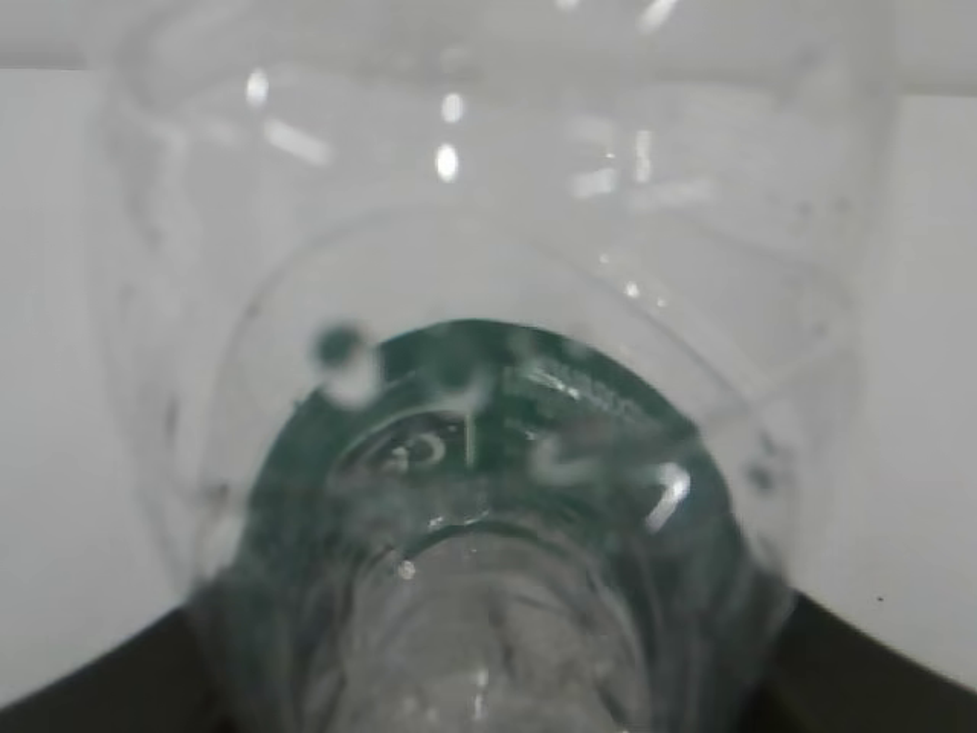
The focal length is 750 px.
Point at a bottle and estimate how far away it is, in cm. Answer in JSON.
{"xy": [477, 290], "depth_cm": 24.7}
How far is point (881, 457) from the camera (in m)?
0.19
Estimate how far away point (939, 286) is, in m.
0.24
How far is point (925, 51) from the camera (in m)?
0.35
